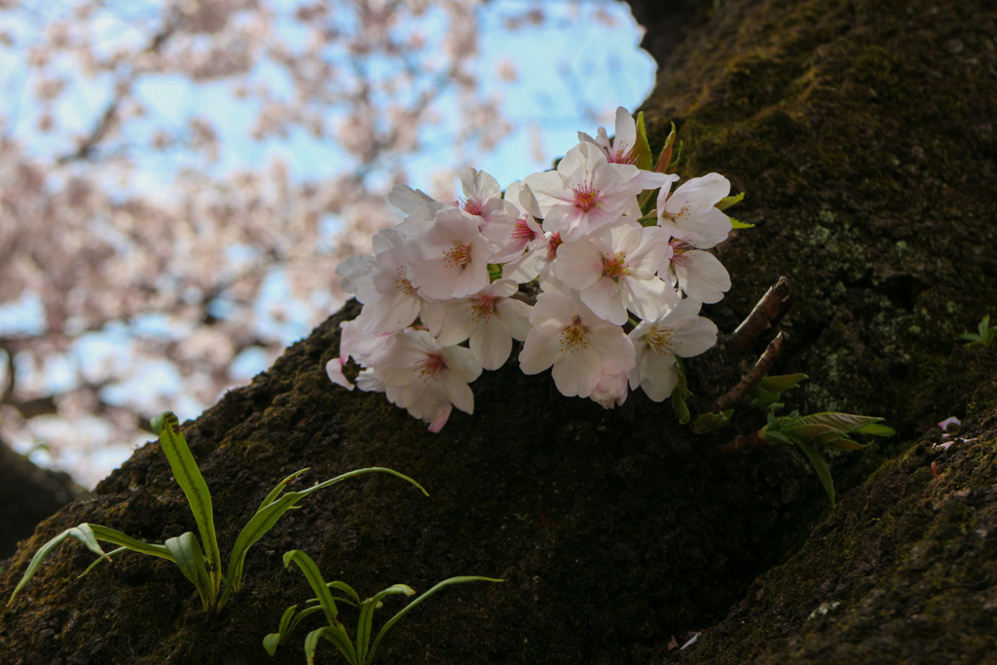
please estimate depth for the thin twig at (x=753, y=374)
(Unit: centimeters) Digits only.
25.9

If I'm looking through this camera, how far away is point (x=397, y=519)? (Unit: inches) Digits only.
10.5

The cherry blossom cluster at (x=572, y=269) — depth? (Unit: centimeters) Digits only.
23.1

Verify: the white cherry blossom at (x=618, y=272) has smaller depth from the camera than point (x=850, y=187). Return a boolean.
True

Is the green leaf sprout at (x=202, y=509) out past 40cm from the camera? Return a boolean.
False

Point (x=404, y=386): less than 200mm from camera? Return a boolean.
False

